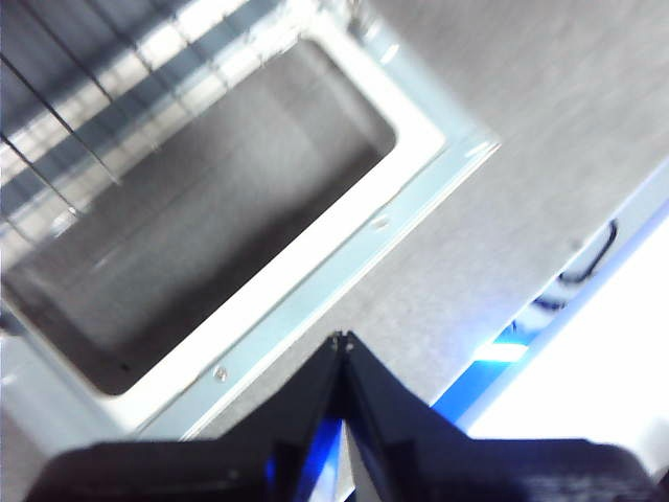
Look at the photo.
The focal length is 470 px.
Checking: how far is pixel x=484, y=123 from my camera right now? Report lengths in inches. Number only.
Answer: 13.6
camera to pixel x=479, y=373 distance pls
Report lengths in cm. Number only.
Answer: 33.7
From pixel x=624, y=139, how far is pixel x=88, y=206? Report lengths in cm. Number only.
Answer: 38.5
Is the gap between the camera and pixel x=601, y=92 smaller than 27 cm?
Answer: No
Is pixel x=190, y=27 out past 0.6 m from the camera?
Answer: No
